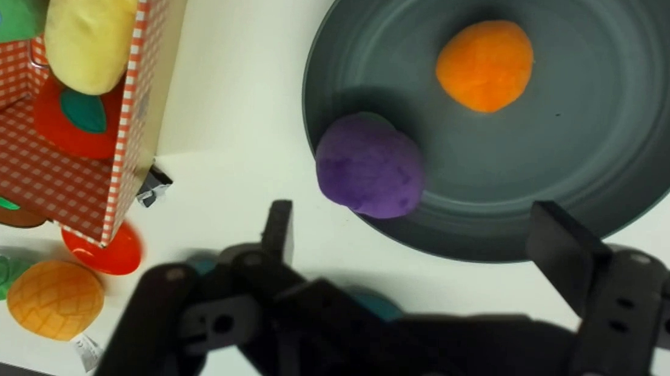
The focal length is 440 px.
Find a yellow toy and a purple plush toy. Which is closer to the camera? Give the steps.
Yellow toy: pixel (93, 2), depth ~ 26.2 cm
Purple plush toy: pixel (368, 155), depth ~ 29.7 cm
Comparison: 26.2 < 29.7
Answer: yellow toy
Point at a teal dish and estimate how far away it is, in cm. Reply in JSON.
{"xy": [592, 145], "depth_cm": 31.3}
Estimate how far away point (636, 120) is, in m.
0.29
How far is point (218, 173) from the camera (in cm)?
42.1
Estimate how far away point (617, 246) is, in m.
0.36
